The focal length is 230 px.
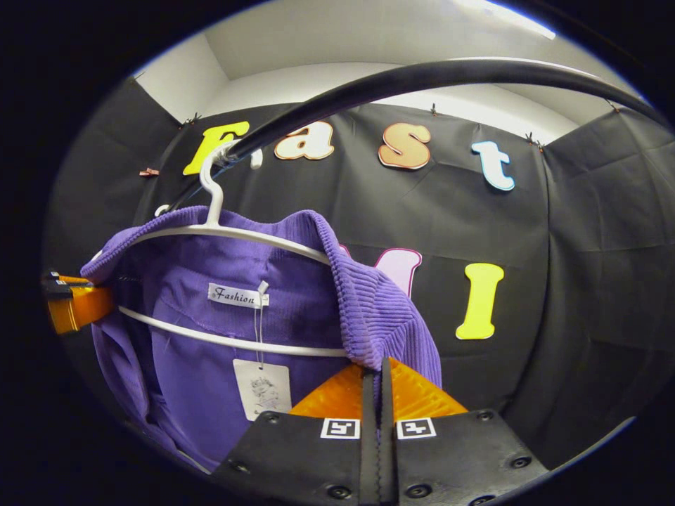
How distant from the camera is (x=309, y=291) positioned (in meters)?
0.16

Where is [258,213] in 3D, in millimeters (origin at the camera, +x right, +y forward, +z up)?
(-265, 704, 147)

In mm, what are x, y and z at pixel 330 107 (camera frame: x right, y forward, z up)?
(-8, 97, 88)

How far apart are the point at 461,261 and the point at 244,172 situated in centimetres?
83.0

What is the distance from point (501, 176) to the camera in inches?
25.59

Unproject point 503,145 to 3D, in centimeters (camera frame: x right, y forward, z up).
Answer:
(69.5, 68.0, 55.7)

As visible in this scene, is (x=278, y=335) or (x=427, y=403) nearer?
(x=427, y=403)

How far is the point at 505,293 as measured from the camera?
1.972 feet

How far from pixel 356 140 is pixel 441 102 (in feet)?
1.94

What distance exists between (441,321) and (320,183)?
63.2cm

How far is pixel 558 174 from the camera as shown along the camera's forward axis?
577mm

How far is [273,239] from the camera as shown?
0.501 feet

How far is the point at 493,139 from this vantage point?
68.7 centimetres

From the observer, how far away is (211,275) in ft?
0.54

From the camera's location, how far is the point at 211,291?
15.8 cm

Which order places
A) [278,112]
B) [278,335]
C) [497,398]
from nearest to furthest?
[278,335] → [497,398] → [278,112]

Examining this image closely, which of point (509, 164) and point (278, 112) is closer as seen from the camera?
point (509, 164)

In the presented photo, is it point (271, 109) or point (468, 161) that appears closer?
point (468, 161)

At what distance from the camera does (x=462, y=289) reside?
61.7cm

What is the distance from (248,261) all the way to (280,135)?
0.11 m

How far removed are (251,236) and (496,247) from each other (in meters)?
0.76

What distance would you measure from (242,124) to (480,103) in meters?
1.31

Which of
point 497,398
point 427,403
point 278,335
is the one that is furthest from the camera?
point 497,398
